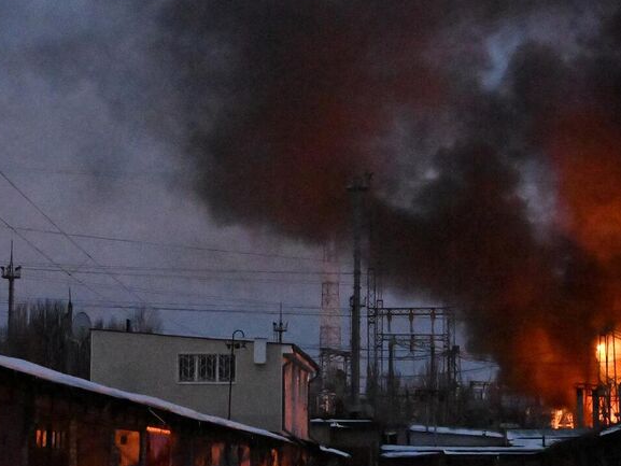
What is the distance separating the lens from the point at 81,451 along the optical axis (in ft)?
71.7

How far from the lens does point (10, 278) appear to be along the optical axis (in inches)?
2967

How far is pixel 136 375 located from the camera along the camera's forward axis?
2463 inches

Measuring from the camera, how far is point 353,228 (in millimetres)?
63848

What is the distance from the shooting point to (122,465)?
24177 mm

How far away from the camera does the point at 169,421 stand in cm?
2810

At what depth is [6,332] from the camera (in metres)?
79.0
